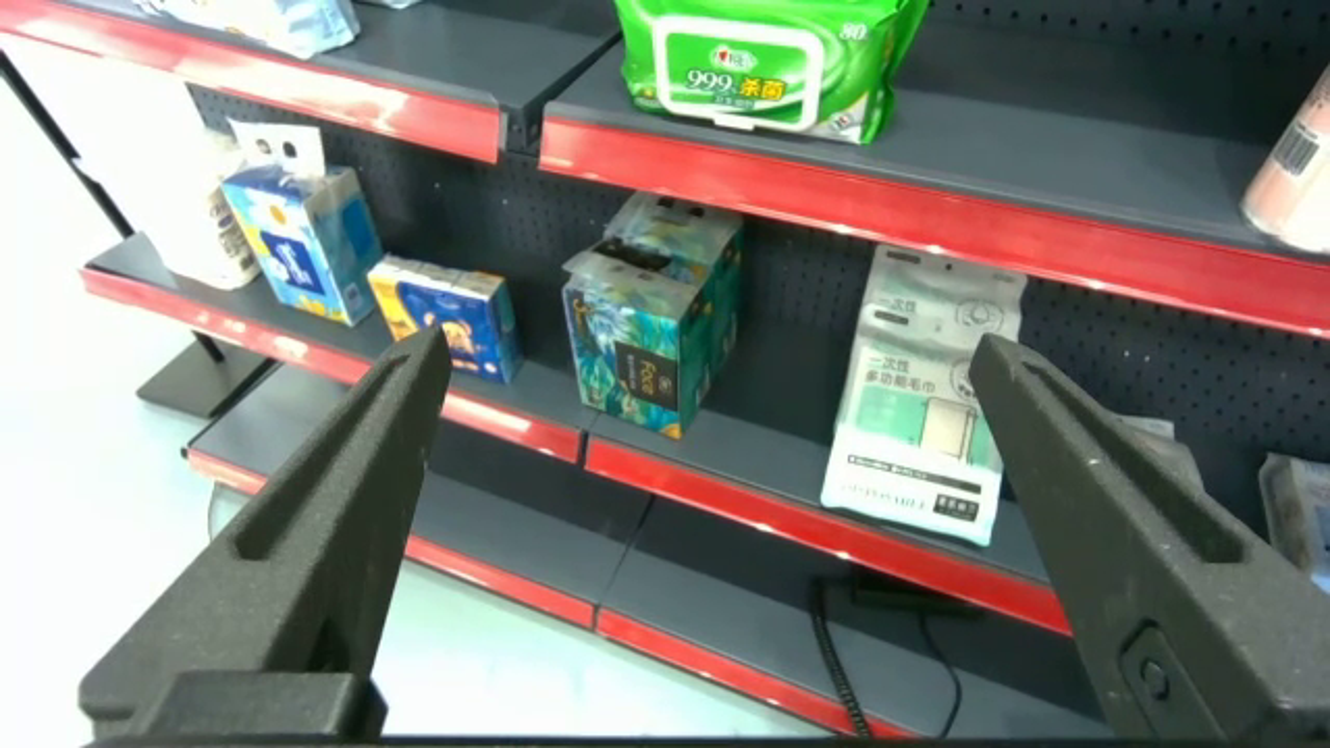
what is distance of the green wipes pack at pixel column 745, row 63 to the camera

0.438 m

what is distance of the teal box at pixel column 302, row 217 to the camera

0.759 m

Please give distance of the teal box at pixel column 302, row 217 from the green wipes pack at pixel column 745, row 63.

0.559 m

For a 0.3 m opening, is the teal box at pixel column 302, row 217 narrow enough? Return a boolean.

true

